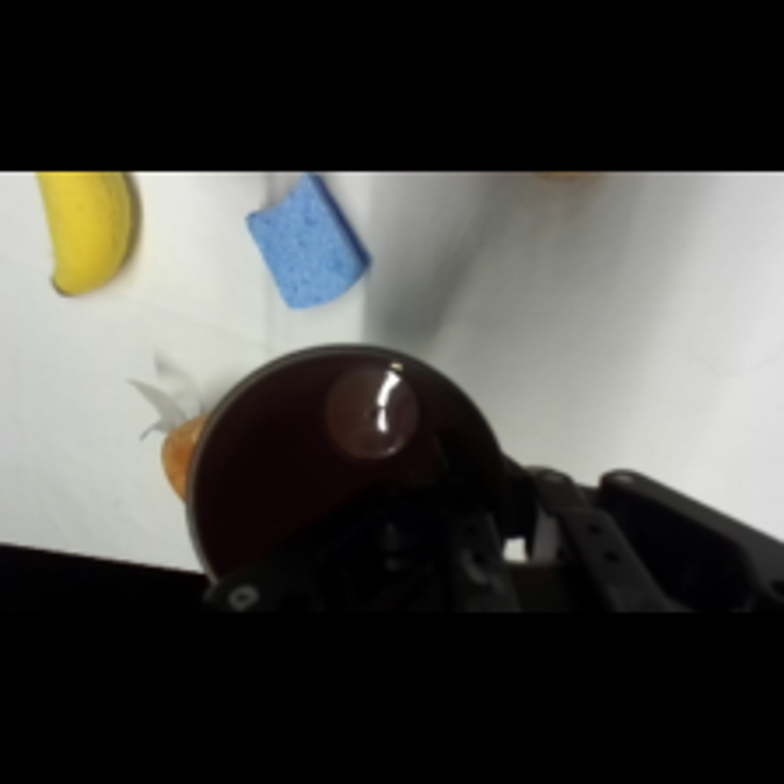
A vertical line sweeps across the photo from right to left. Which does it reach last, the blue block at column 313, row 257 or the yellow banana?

the yellow banana

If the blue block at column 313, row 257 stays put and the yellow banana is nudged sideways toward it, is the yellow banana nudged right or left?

right

